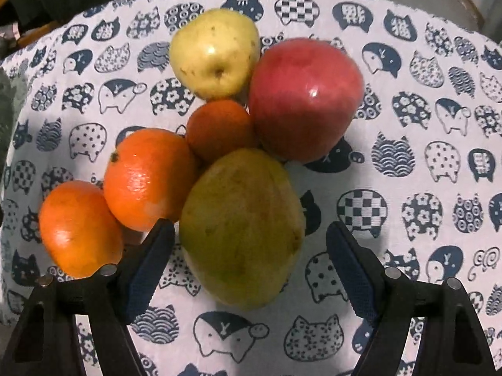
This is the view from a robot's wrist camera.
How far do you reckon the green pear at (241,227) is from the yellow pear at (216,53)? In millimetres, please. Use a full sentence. The actual distance between the green pear at (241,227) and the yellow pear at (216,53) is close to 93 mm.
